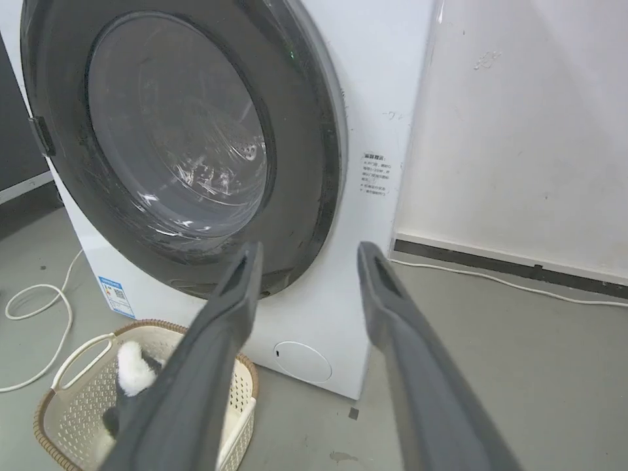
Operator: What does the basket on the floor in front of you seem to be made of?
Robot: Woven-look plastic
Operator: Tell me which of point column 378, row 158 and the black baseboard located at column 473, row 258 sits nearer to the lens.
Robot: Point column 378, row 158.
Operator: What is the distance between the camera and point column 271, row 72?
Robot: 303 mm.
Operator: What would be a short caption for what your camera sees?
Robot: Gripper facing a washing machine and laundry basket
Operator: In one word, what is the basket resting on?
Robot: Floor
